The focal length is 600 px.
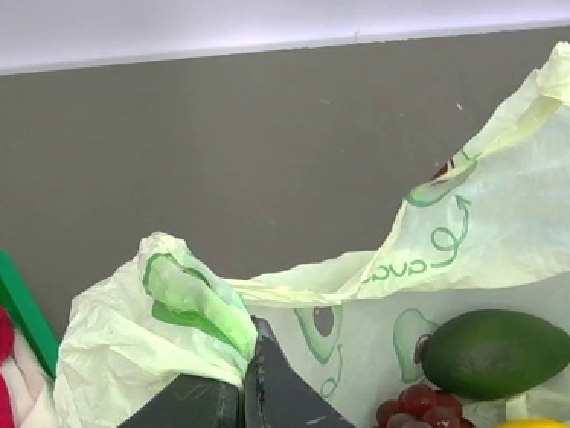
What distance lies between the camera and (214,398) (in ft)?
0.309

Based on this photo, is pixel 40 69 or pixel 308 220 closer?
pixel 308 220

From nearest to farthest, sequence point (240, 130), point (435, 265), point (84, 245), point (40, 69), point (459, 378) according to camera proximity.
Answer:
point (435, 265) < point (459, 378) < point (84, 245) < point (240, 130) < point (40, 69)

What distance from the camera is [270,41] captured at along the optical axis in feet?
2.283

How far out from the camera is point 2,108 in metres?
0.596

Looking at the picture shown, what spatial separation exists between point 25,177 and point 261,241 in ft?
0.753

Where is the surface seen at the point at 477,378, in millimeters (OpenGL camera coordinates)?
(119, -103, -373)

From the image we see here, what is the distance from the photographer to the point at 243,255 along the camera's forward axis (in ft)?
1.617

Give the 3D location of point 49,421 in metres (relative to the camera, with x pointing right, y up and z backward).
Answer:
(-0.146, -0.128, -0.349)

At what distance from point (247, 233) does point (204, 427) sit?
0.426 metres

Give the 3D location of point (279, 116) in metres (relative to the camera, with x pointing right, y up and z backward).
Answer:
(-0.007, 0.097, -0.605)

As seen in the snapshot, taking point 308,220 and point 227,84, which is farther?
point 227,84

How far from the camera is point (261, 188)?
0.542m

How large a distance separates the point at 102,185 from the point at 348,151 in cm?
23.1

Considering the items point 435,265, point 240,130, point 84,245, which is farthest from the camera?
point 240,130

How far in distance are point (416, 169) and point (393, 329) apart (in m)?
0.220

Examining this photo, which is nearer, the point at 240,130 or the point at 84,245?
the point at 84,245

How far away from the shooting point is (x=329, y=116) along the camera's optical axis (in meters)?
0.608

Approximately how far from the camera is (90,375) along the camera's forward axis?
12.2cm

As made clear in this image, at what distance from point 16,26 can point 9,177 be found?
0.191m

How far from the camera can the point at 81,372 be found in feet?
0.408

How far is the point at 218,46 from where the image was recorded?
2.248ft

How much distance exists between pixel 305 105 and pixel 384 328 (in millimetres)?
303
